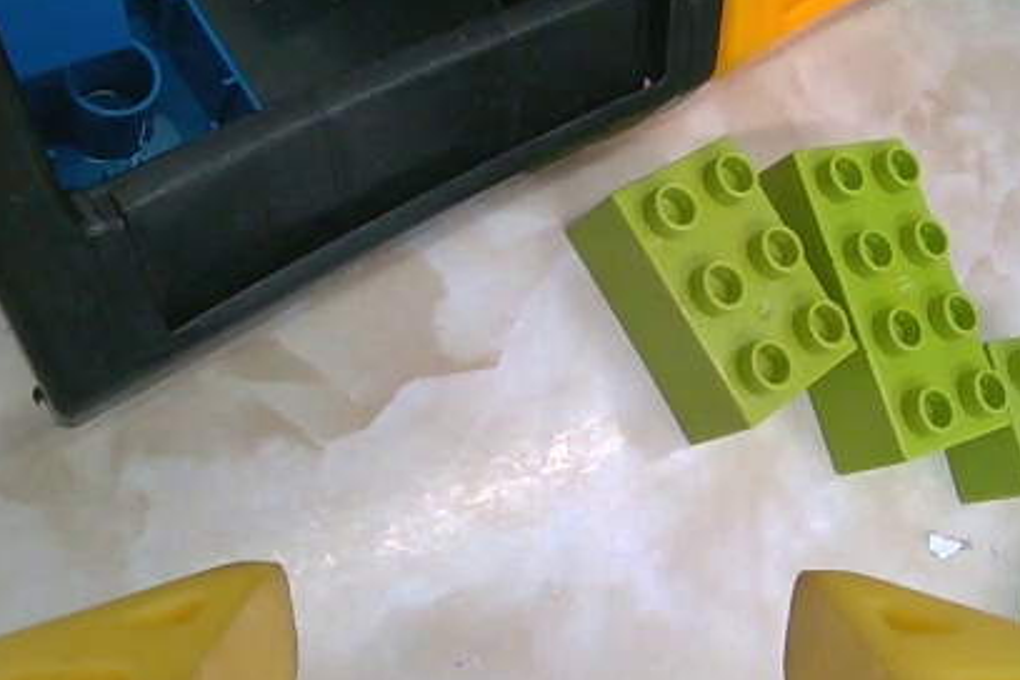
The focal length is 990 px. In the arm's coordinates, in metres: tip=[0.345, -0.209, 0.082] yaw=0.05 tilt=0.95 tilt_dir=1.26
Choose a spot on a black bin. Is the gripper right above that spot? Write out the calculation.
Black bin: at (376, 166)
Where the gripper would land: (347, 642)
Gap right in the picture ≈ -0.012 m (as if seen from straight overhead; perspective puts the point's pixel right of the landing spot)
Gap up in the picture ≈ 0.061 m
Picture right, in the arm's axes = (cos(yaw), sin(yaw)) = (cos(0.05), sin(0.05)) = (0.999, 0.050)
Picture up, in the arm's axes = (-sin(yaw), cos(yaw)) = (-0.050, 0.999)
Move = gap right × picture right + gap up × picture up = -0.012 × (0.999, 0.050) + 0.061 × (-0.050, 0.999) = (-0.015, 0.060) m
Target = tip + move = (0.345, -0.209) + (-0.015, 0.060) = (0.330, -0.149) m
Length of the move = √((-0.015)² + 0.060²) = 0.062 m
Lined up (within 0.02 m)? 0.062 ≥ 0.02, so no
